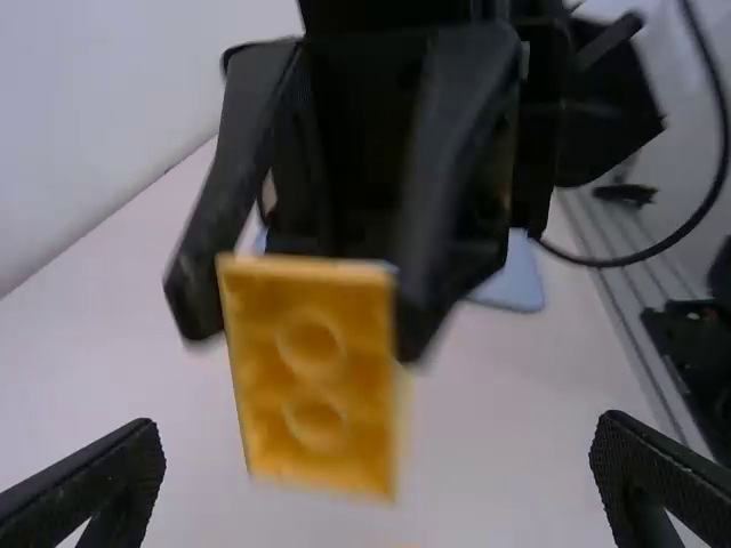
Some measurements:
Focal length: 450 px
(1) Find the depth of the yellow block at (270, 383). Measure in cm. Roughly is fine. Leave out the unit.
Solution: 8
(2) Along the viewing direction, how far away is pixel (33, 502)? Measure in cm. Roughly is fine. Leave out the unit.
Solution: 6
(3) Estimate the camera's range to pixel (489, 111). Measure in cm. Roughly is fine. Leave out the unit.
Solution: 9
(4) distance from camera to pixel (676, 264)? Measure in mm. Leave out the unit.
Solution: 676
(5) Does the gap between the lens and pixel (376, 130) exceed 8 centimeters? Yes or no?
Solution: Yes
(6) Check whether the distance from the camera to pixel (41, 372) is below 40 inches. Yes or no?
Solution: Yes
